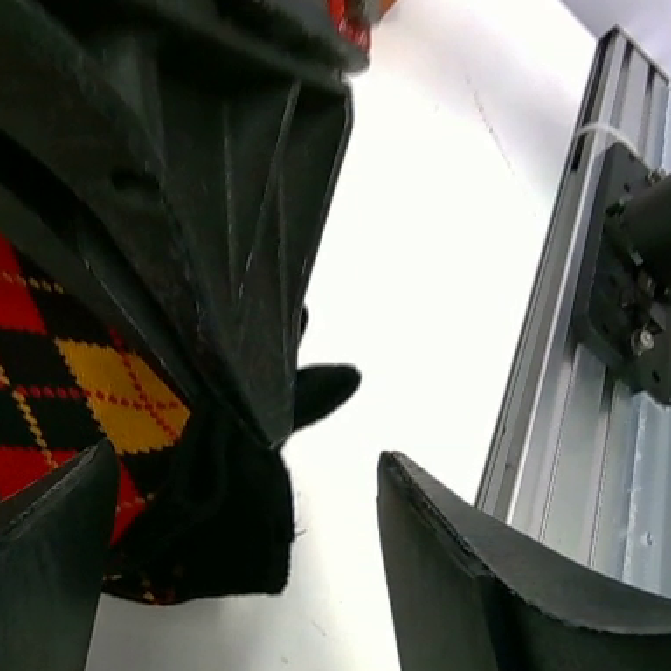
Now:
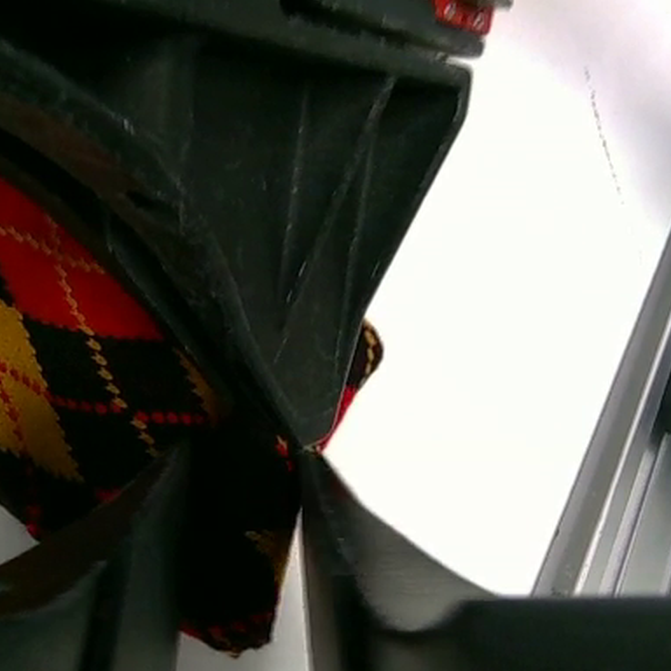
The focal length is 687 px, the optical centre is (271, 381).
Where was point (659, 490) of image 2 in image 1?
[579, 390]
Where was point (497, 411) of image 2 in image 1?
[433, 338]
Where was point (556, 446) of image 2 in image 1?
[486, 363]
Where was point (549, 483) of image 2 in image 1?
[485, 391]
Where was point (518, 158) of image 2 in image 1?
[419, 148]
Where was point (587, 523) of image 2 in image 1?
[522, 420]
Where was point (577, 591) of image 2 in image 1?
[522, 471]
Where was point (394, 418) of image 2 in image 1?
[350, 345]
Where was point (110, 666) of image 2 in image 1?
on the gripper
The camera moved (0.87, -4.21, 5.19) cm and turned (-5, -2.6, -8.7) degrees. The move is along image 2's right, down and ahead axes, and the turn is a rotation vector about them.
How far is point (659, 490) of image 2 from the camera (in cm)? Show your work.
In image 1: (579, 390)
Lens distortion: small
Corrected for the turn = (579, 390) rotated by (5, 2.6, 8.7) degrees = (617, 380)
Parallax in y = 380 - 490 = -110 px
Pixels from centre = 380 - 381 = -1 px
Depth = (focal length * move down - pixels from centre * move ahead) / parallax = (687 * (-4.21) - (-1) * 5.19) / (-110) = (-2892.27 - (-5.19)) / (-110) = -2887.08 / (-110) = 26.2 cm
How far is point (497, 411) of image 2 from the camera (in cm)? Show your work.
In image 1: (433, 338)
Lens distortion: small
Corrected for the turn = (433, 338) rotated by (5, 2.6, 8.7) degrees = (477, 305)
Parallax in y = 305 - 411 = -106 px
Pixels from centre = 305 - 381 = -76 px
Depth = (focal length * move down - pixels from centre * move ahead) / parallax = (687 * (-4.21) - (-76) * 5.19) / (-106) = (-2892.27 - (-394.44)) / (-106) = -2497.83 / (-106) = 23.6 cm
